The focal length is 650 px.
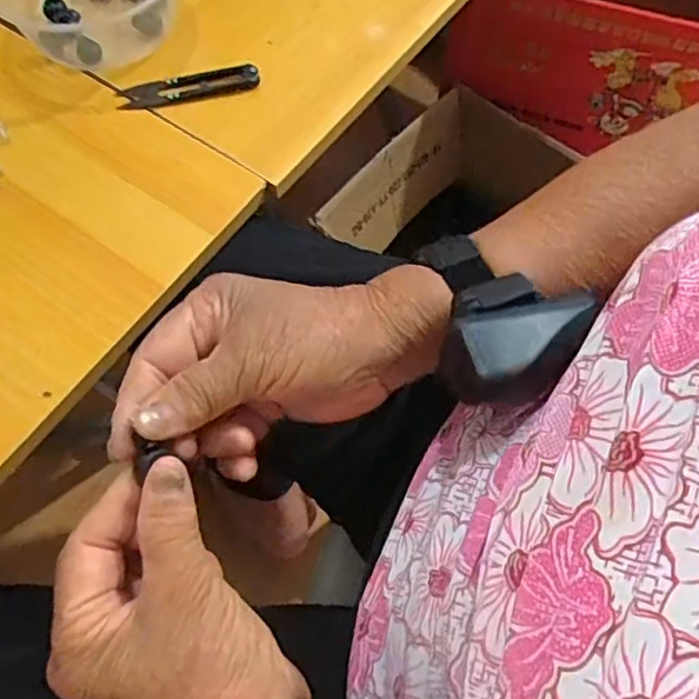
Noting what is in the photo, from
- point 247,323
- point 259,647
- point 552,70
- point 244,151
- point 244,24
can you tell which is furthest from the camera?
point 552,70

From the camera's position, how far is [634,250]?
287 mm

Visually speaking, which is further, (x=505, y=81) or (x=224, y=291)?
(x=505, y=81)

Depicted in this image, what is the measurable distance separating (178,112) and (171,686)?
37.8 cm

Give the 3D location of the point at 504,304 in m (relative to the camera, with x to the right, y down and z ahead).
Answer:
(0.063, -0.018, 0.266)

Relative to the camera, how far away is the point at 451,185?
3.263ft

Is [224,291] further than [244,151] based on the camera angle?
No

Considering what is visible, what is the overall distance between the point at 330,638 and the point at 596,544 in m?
0.266

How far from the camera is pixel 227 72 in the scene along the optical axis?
477 mm

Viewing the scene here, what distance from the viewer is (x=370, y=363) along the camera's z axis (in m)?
0.279

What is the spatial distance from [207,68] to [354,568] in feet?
1.246

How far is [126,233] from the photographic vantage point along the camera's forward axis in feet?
1.403

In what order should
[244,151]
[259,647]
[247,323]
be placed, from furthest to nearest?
[244,151] > [247,323] > [259,647]

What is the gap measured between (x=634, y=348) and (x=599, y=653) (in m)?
0.096

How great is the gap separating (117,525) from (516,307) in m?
0.184

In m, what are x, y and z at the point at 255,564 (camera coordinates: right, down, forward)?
(-0.110, 0.252, 0.766)

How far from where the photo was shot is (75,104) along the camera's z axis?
1.541 feet

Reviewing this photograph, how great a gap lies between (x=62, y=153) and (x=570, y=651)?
436 millimetres

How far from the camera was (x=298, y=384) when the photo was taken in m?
0.273

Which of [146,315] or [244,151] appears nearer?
[146,315]

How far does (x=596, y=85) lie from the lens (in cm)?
81.2

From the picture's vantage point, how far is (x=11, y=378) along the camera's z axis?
38.6cm

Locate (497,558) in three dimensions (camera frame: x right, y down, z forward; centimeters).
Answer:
(5.1, 7.2, 22.4)
